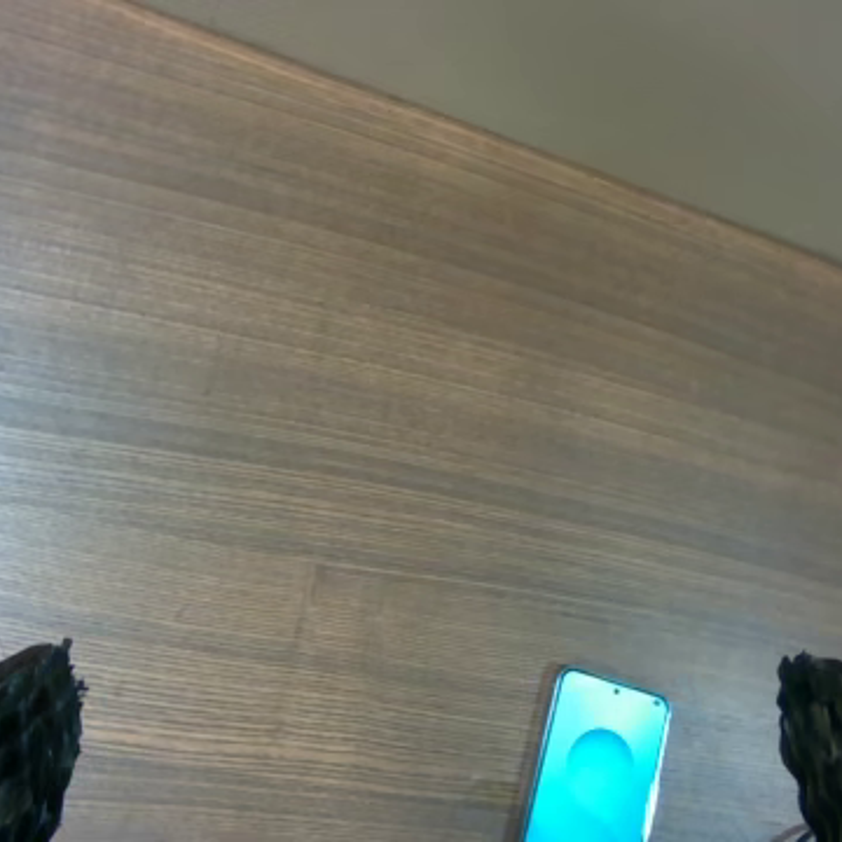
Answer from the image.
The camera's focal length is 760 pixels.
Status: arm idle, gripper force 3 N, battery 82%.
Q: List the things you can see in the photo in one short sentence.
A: A phone with a lit screen, a wood-grain surface, a plain grey area beyond its edge, and two black gripper fingers.
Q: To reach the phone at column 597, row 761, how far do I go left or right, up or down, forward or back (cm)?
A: 8.1 cm right / 27.0 cm down / 21.4 cm forward
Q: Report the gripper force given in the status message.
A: 3 N
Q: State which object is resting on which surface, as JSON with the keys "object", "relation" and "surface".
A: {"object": "phone", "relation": "on", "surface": "wood-grain surface"}
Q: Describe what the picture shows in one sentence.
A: A phone with a bright turquoise screen lies on a brown wood-grain surface, with rough black gripper fingers showing at the lower left and lower right edges.
